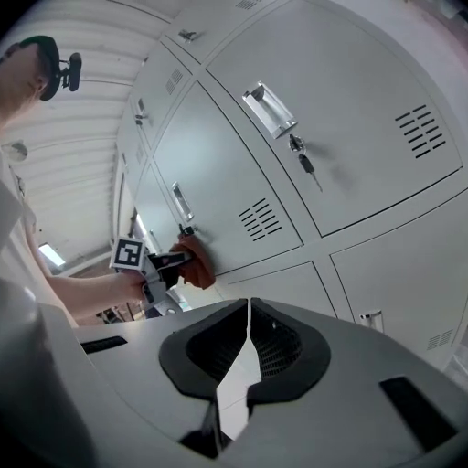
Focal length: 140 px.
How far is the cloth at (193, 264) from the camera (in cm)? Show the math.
Real size ≈ 15.5 cm
Edge pixels: (182, 234), (203, 289)
Size in pixels = √((203 - 182)² + (289 - 234)²) = 59 px
Distance = focal length · real size / size in pixels = 140 · 15.5 / 59 = 36.8 cm
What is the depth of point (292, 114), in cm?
15.8
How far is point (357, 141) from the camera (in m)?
0.129
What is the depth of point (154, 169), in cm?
37.2
